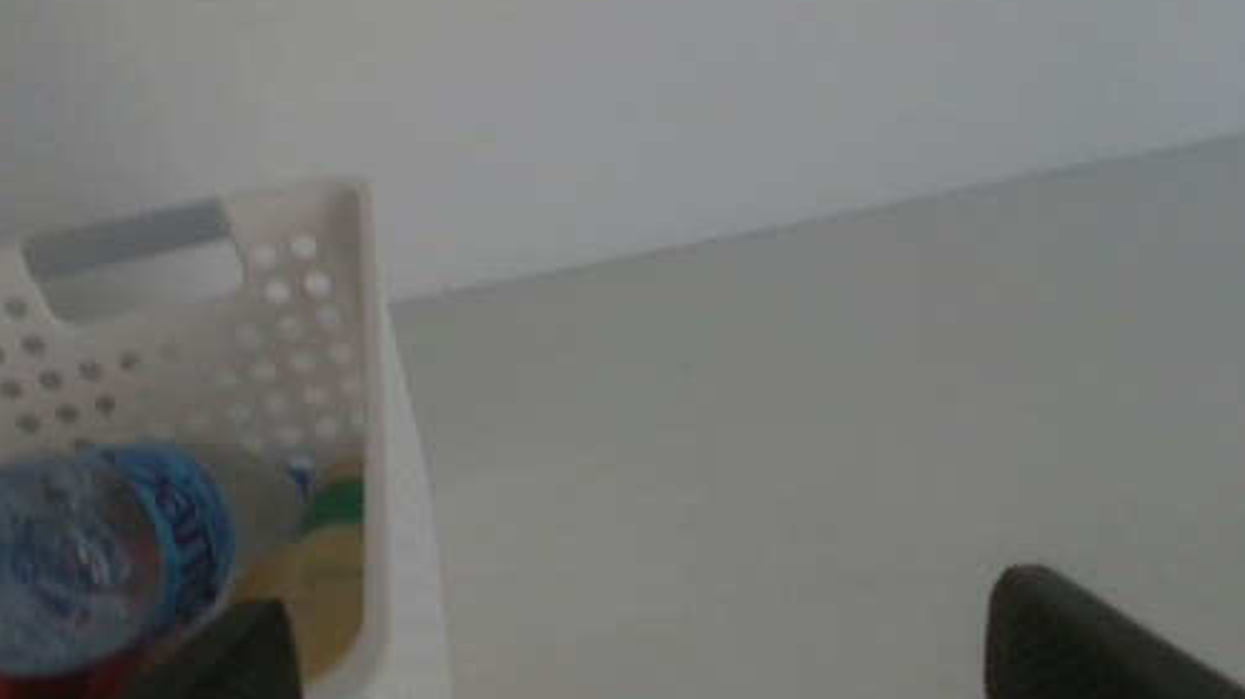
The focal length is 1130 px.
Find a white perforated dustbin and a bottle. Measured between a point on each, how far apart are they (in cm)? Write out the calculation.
White perforated dustbin: pixel (179, 324), depth ~ 42.0 cm
Bottle: pixel (83, 544), depth ~ 35.3 cm
Difference in the image plane ~ 7.1 cm
Depth difference = 42.0 - 35.3 = 6.7 cm
Distance = sqrt(difference in the image plane**2 + depth difference**2) = sqrt(7.1**2 + 6.7**2) = 9.8 cm
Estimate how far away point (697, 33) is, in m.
0.569
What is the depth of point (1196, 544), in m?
0.408
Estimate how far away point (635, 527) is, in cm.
46.7
